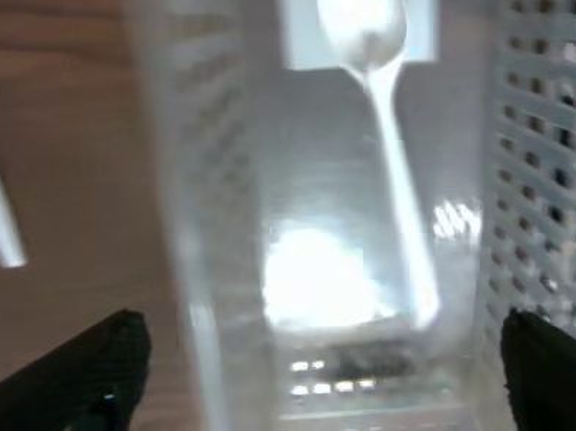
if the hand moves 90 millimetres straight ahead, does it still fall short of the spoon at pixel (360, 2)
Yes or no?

Yes

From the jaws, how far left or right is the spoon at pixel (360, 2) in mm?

17 right

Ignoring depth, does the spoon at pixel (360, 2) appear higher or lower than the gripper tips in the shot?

Higher

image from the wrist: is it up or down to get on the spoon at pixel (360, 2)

up

